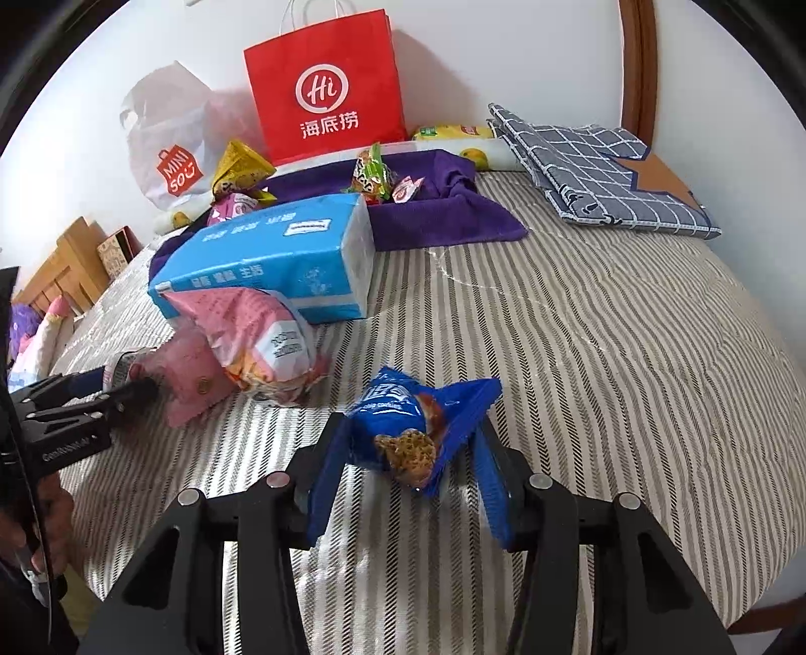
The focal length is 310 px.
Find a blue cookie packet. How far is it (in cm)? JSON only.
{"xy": [396, 403], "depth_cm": 10.5}
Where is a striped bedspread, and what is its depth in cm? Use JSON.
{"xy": [648, 378], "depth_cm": 13.5}
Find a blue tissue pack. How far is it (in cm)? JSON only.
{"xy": [312, 249], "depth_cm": 15.0}
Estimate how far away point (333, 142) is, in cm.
39.9
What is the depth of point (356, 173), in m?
0.301
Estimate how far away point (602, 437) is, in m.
0.119
